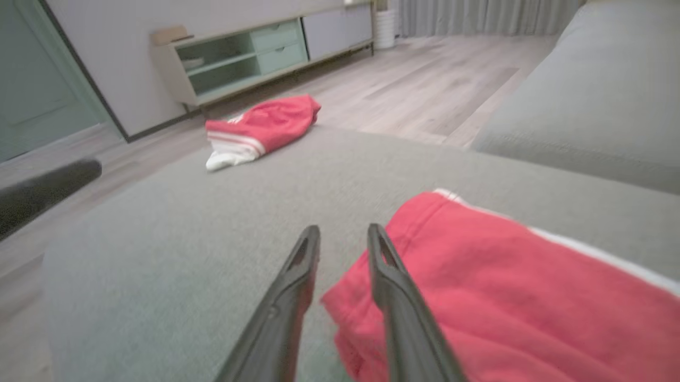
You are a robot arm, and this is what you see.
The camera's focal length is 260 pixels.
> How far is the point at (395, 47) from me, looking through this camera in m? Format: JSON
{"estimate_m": 3.00}
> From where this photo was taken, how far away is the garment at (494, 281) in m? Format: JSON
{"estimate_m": 0.13}
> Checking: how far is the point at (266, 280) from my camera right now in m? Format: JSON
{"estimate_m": 0.22}
